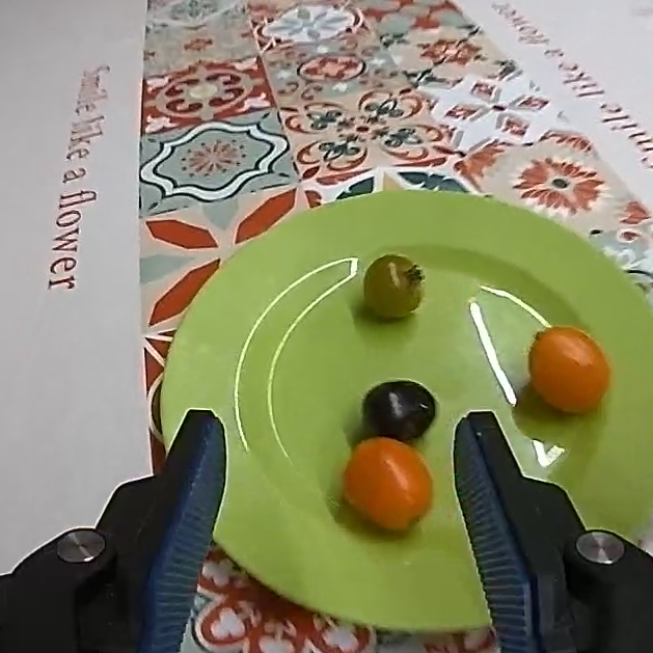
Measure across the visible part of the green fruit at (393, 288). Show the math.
Actual span ≈ 3.0 cm
Edges: (393, 253), (393, 321)
Apparent span = 321 − 253 = 68 px
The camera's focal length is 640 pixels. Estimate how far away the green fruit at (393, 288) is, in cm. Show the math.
Depth = focal length × actual span / apparent span = 640 × 3.0 / 68 = 28.2 cm
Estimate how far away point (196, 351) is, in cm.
26.9
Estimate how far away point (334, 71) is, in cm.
47.5
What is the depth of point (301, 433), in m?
0.254
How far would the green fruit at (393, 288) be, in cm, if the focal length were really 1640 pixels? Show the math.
Depth = focal length × actual span / apparent span = 1640 × 3.0 / 68 = 72.4 cm
